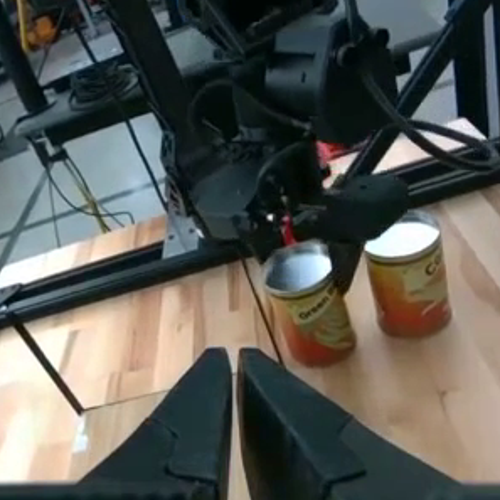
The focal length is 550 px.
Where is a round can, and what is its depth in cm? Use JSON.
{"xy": [307, 298], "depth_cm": 46.7}
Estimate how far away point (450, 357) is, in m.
0.473
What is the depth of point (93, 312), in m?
0.737
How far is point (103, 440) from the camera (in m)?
0.488
